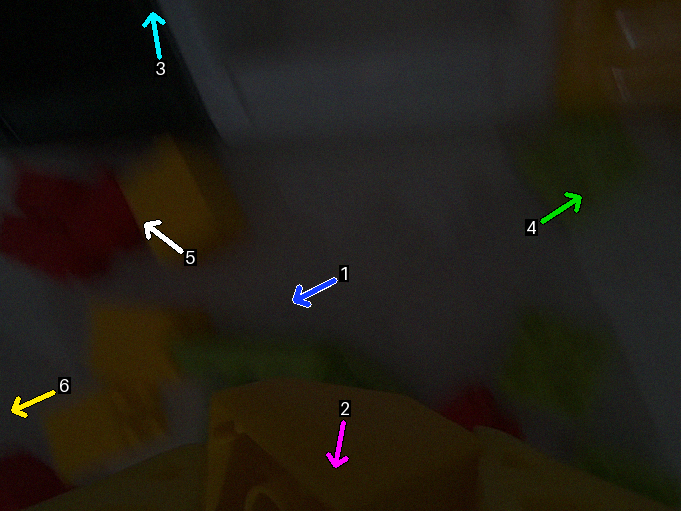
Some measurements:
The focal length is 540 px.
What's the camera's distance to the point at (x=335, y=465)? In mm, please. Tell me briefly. Somewhere near 72 mm.
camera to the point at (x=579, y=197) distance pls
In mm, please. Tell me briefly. Roughly 180 mm.
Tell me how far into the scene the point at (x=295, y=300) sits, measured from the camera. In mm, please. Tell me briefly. Estimated at 230 mm.
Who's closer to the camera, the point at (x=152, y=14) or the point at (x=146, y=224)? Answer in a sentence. It's the point at (x=152, y=14).
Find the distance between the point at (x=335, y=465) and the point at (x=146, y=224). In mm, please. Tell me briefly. Just about 172 mm.
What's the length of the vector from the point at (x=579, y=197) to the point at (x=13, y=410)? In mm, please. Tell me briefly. Estimated: 291 mm.
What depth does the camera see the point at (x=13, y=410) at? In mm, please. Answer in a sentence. It's about 277 mm away.
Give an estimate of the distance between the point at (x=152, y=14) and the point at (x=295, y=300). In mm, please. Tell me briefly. Roughly 121 mm in a straight line.
